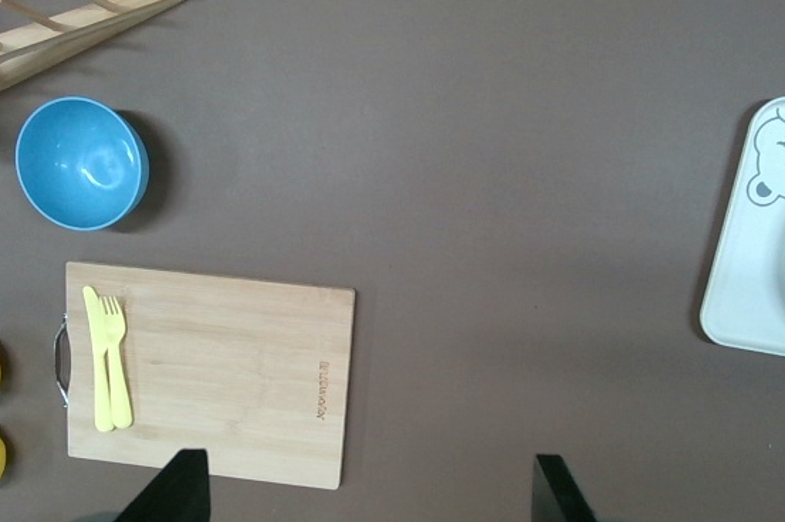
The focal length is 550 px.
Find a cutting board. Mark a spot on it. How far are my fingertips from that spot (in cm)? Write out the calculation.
Where the fingertips would meet: at (371, 484), depth ≈ 16.4 cm
Cutting board: at (236, 362), depth ≈ 62.0 cm
Forward = object depth - fingertip depth = 62.0 - 16.4 = 45.6 cm
Right of the fingertips ≈ -18.1 cm
Down from the fingertips ≈ 3.4 cm
Total distance = √(forward² + right² + down²) = √(45.6² + (-18.1)² + 3.4²) = 49.2 cm
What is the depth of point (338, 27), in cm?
57.4
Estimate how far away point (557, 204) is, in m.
0.59
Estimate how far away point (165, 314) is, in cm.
61.7
